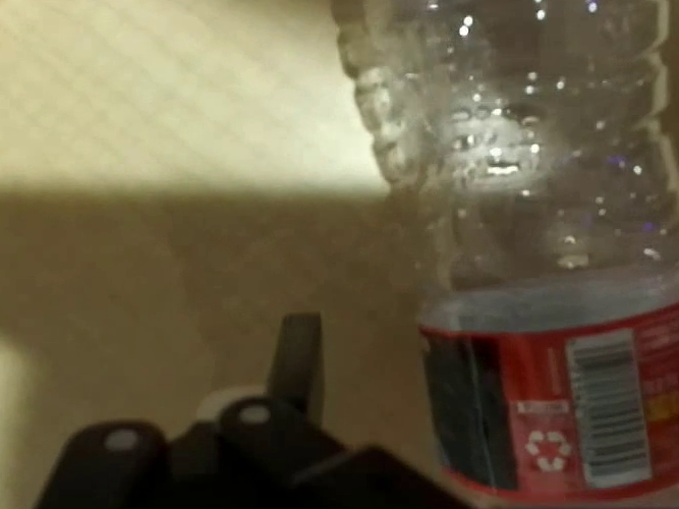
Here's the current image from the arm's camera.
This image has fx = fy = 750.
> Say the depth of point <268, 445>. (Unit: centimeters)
around 10.8 centimeters
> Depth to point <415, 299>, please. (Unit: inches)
around 8.3 inches
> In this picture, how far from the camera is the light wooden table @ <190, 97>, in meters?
around 0.208 meters
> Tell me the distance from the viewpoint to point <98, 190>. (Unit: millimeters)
around 211 millimeters
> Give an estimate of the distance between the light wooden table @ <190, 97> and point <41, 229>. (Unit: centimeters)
around 5.6 centimeters
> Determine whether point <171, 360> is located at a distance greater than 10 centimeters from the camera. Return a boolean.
true
